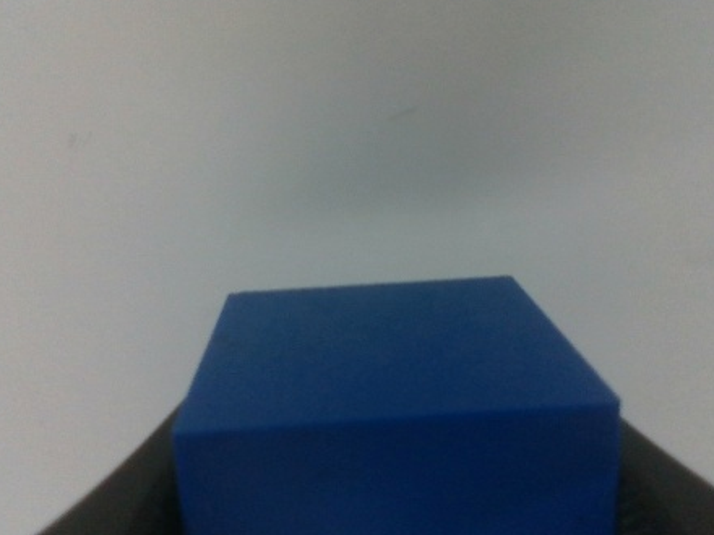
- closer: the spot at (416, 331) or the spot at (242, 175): spot at (416, 331)
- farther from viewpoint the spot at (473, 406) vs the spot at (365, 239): spot at (365, 239)
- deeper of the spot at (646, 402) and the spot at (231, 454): spot at (646, 402)
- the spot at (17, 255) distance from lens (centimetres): 19
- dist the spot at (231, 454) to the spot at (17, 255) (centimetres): 13
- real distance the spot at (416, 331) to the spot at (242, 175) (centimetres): 8
